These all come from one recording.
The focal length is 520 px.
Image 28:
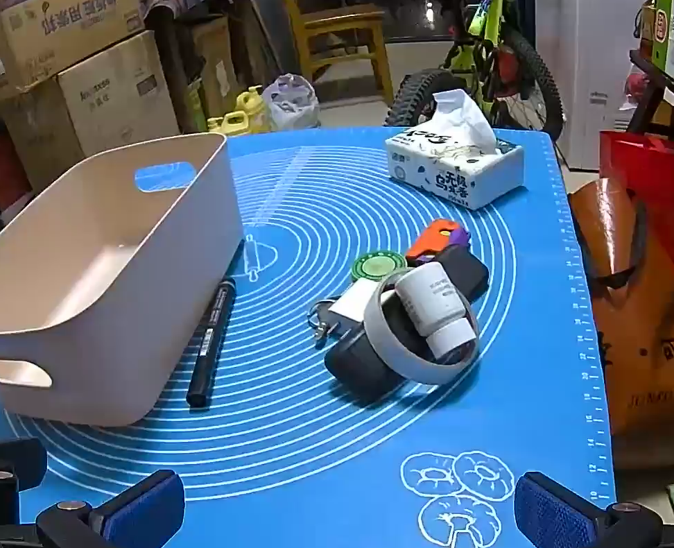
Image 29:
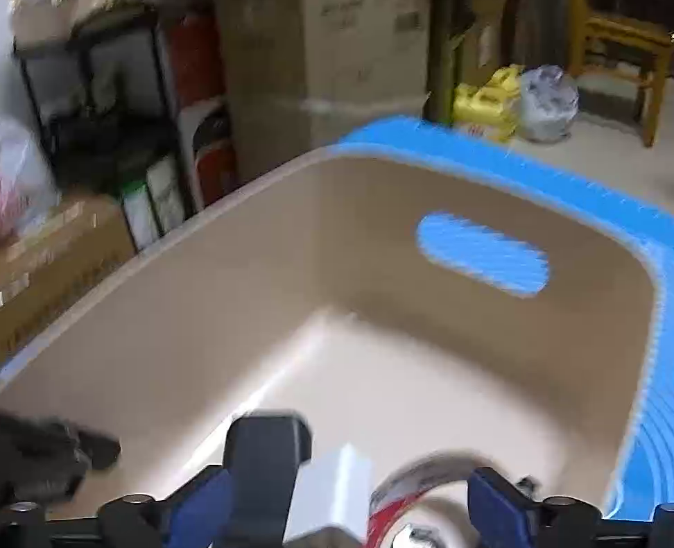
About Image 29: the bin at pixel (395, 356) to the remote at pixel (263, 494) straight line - 12.8 cm
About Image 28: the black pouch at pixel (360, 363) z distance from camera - 34.7 cm
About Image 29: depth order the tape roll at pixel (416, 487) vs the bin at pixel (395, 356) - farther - The bin
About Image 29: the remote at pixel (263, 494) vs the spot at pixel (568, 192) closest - The remote at pixel (263, 494)
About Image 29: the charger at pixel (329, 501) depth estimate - 20.8 cm
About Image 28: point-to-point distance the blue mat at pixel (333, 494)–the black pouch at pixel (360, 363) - 9.2 cm
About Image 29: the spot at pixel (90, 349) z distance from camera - 20.7 cm
